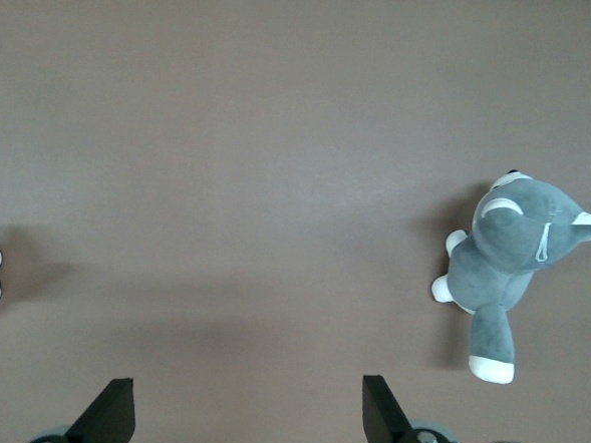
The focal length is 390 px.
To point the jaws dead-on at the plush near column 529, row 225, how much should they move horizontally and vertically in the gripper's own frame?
30.6cm to the right; 4.7cm up
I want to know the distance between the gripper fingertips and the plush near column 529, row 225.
41.9cm
